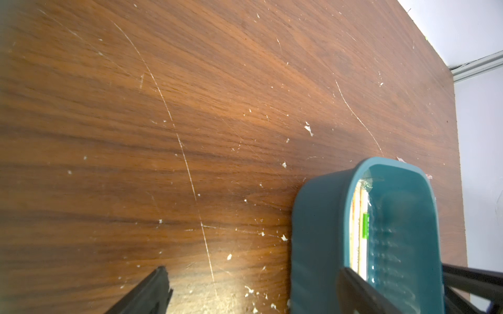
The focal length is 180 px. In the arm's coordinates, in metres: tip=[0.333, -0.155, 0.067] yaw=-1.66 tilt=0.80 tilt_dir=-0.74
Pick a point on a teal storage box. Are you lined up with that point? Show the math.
Teal storage box: pixel (404, 264)
Where the gripper would land, going straight down: (218, 246)
Error right in the image ≈ 0.197 m
Error up in the image ≈ -0.034 m
Image right, in the arm's axes = (cos(yaw), sin(yaw)) = (cos(-1.66), sin(-1.66)) = (-0.089, -0.996)
Image up, in the arm's axes = (-sin(yaw), cos(yaw)) = (0.996, -0.089)
Move = error right × image right + error up × image up = 0.197 × (-0.089, -0.996) + (-0.034) × (0.996, -0.089) = (-0.051, -0.193) m
Goal = tip + move = (0.333, -0.155) + (-0.051, -0.193) = (0.282, -0.348) m
Length of the move = √((-0.051)² + (-0.193)²) = 0.200 m
Lined up (within 0.02 m)? 0.200 ≥ 0.02, so no
